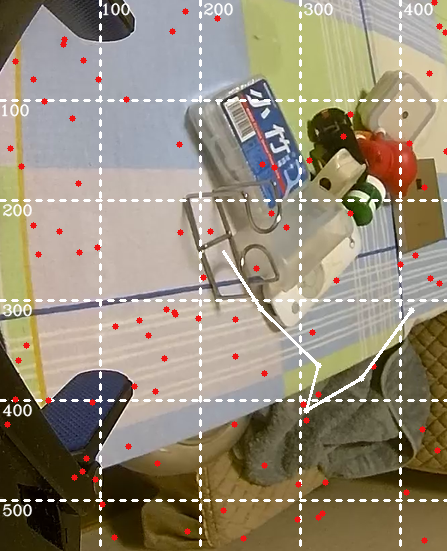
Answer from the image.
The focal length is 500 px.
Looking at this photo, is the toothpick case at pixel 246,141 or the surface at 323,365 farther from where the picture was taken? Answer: surface at 323,365
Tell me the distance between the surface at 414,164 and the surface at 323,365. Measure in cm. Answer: 19.4
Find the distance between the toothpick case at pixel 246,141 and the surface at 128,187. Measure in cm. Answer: 7.8
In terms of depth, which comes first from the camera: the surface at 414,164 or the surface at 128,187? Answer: surface at 128,187
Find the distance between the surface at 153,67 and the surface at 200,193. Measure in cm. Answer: 8.6
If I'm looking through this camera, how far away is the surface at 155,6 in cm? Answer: 29.5
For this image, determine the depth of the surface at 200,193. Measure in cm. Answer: 31.6
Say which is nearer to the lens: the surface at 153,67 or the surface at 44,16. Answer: surface at 44,16
